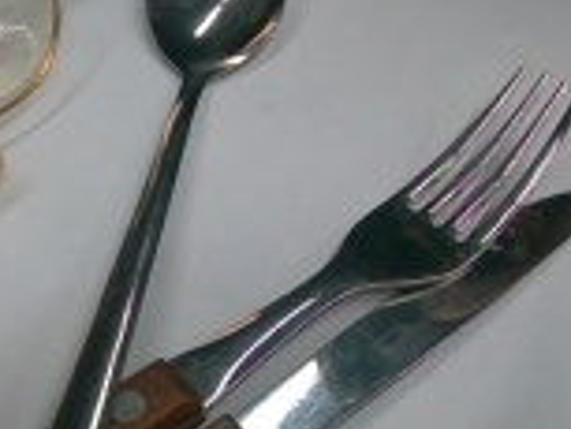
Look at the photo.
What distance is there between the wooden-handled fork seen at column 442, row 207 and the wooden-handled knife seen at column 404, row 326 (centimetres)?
As the crow flies, the wooden-handled fork seen at column 442, row 207 to the wooden-handled knife seen at column 404, row 326 is 3.5 cm.
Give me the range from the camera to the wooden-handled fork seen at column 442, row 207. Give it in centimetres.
The wooden-handled fork seen at column 442, row 207 appears at a camera distance of 17.7 cm.
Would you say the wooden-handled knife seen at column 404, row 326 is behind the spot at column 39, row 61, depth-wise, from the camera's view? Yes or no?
No
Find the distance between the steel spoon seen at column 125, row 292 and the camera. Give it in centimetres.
The camera is separated from the steel spoon seen at column 125, row 292 by 15.0 cm.
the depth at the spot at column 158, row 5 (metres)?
Along the camera's viewing axis, the spot at column 158, row 5 is 0.209 m out.
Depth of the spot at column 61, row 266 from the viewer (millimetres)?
Looking through the camera, the spot at column 61, row 266 is about 162 mm away.
